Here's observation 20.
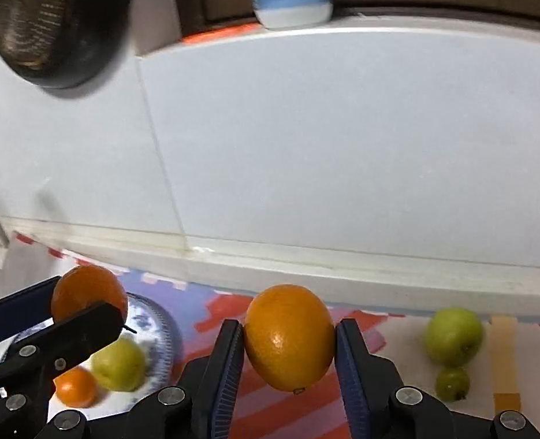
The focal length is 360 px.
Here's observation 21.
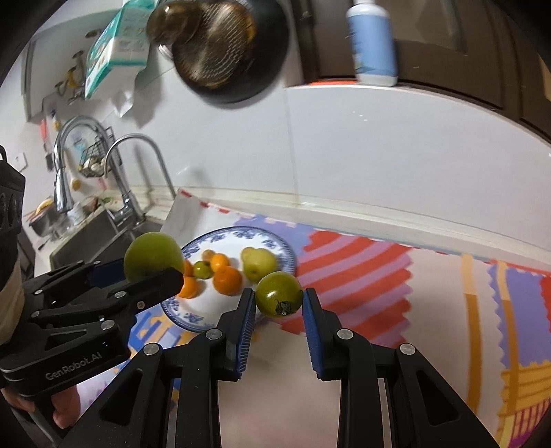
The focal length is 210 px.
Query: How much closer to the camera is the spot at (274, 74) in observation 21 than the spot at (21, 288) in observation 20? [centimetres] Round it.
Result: 13
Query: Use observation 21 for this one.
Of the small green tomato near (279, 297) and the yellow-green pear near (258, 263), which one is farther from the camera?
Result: yellow-green pear
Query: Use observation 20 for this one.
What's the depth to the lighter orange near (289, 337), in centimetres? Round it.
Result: 11
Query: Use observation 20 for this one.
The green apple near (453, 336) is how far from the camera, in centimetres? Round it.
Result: 23
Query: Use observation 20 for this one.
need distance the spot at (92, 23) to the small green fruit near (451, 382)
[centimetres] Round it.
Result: 39
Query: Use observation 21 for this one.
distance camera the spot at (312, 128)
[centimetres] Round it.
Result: 28
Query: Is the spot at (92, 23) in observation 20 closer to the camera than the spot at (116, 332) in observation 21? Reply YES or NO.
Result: NO.
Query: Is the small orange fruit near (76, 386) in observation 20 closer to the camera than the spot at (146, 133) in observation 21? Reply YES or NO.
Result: YES.
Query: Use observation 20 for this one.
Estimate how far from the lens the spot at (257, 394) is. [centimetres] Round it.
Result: 26
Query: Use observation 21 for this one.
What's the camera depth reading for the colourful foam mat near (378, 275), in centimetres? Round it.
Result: 28
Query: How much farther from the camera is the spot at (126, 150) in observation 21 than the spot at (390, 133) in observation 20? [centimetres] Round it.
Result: 30
